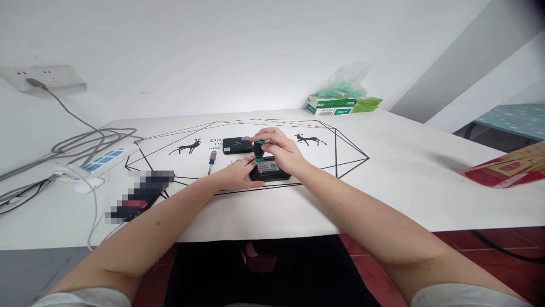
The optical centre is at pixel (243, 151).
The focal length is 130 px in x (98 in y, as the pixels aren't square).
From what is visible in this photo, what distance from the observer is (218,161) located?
0.45 metres

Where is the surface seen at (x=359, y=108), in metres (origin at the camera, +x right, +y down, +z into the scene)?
(0.617, -0.306, 0.711)

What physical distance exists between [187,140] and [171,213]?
412 mm

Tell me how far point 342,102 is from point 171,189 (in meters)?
0.89

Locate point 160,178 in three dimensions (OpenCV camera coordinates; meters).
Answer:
(-0.244, 0.099, 0.394)

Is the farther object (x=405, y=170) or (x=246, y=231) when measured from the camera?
(x=405, y=170)

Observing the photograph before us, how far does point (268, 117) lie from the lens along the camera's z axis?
2.373 ft

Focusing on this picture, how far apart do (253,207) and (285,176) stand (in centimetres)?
13.5

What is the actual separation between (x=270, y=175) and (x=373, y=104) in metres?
0.80

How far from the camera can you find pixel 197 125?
701 millimetres

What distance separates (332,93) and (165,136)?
86.1 centimetres

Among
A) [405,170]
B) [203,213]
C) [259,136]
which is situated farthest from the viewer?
[405,170]

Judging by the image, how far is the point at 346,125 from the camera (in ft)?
1.99

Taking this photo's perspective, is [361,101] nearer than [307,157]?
No

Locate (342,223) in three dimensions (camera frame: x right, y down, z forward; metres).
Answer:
(0.180, 0.169, 0.243)

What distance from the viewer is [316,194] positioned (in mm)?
258

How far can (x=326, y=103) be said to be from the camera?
0.67 m

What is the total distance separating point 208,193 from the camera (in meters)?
0.29

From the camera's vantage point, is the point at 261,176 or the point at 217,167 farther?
the point at 217,167

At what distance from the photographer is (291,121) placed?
0.66 m

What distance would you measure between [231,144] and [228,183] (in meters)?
0.22

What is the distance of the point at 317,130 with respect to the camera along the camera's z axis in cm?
59.0

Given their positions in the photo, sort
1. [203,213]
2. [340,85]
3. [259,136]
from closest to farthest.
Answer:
[259,136]
[203,213]
[340,85]
